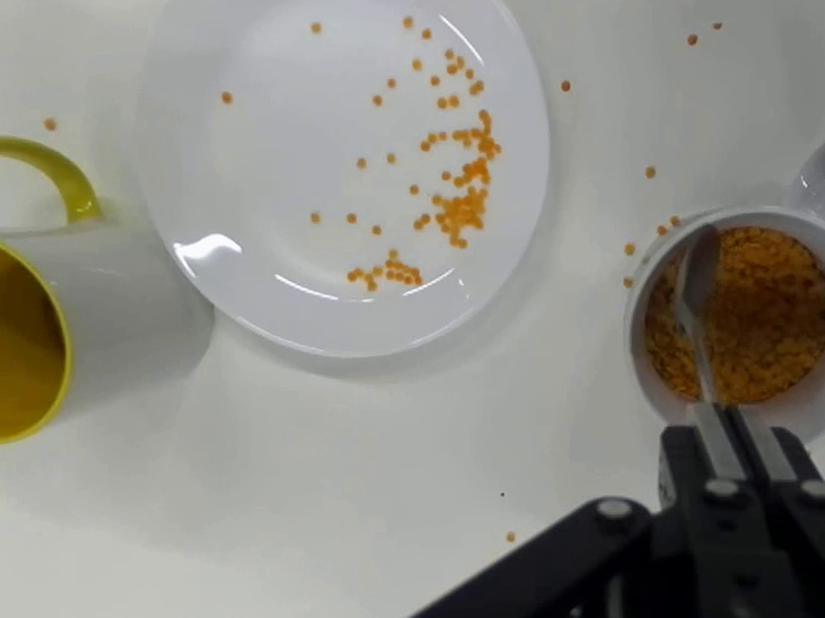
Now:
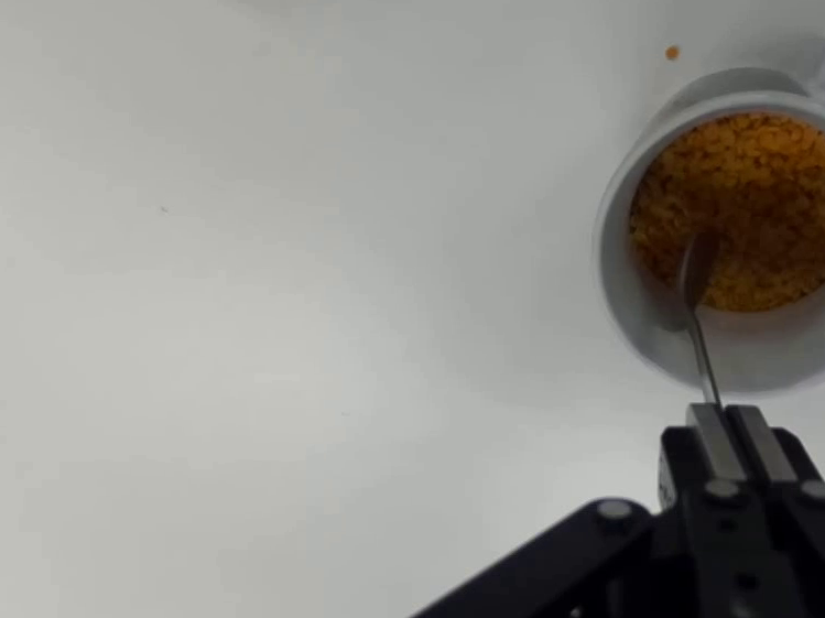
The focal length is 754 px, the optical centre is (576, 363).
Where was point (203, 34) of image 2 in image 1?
[142, 585]
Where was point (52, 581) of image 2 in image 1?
out of view
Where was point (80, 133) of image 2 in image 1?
out of view
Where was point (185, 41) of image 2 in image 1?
[128, 591]
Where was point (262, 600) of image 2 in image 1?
out of view
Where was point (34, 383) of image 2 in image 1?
out of view
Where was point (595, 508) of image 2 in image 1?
on the gripper
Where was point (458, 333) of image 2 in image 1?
out of view
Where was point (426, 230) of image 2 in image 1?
out of view
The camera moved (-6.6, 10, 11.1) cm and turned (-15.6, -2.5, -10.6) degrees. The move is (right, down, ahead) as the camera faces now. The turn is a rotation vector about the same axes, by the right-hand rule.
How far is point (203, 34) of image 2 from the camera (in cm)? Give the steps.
Same point in image 1: (142, 585)
Lens distortion: small
With the camera's turn undone = (142, 585) rotated by (15.6, 2.5, 10.6) degrees = (183, 297)
Parallax in y = 297 - 34 = 263 px
Pixels from centre = 297 - 363 = -66 px
Depth = (focal length * move down - pixels from centre * move ahead) / parallax = (754 * 10 - (-66) * 11.1) / 263 = (7540 - (-732.6)) / 263 = 8272.6 / 263 = 31.5 cm
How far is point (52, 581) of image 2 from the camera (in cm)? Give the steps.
Same point in image 1: out of view, so can't triangulate
Estimated depth: about 49.3 cm
